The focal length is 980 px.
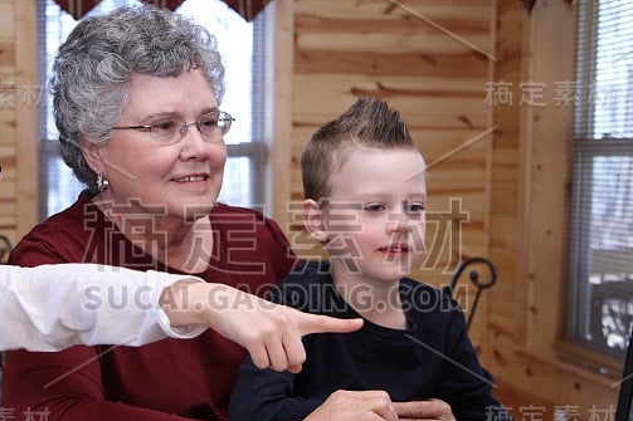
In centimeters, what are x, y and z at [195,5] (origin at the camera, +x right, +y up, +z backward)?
(-48, 82, -394)

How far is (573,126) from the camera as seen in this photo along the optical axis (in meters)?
3.86

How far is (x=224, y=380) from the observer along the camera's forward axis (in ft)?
4.72

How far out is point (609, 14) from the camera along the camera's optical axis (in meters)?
3.63

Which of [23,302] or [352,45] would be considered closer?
[23,302]

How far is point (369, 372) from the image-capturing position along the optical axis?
1469 mm

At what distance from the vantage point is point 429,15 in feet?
13.7

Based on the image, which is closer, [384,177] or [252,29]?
[384,177]

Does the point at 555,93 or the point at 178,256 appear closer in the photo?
the point at 178,256

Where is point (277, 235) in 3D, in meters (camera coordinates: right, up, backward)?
(-0.07, -0.04, -1.73)

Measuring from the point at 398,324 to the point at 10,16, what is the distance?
260 centimetres

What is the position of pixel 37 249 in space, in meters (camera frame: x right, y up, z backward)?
(-0.38, -0.05, -1.33)

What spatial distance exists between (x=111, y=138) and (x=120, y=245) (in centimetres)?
16

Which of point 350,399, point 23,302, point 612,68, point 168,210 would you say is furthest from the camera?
point 612,68

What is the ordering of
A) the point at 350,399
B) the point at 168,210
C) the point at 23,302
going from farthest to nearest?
the point at 168,210 → the point at 350,399 → the point at 23,302

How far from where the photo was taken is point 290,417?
1.30 metres

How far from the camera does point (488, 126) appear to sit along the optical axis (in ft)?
14.0

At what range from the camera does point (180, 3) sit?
12.3ft

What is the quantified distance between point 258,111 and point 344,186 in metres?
2.59

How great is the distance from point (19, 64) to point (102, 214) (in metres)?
2.35

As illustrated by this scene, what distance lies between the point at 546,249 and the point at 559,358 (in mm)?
438

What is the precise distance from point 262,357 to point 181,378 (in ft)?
1.83

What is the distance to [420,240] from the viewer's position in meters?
1.48
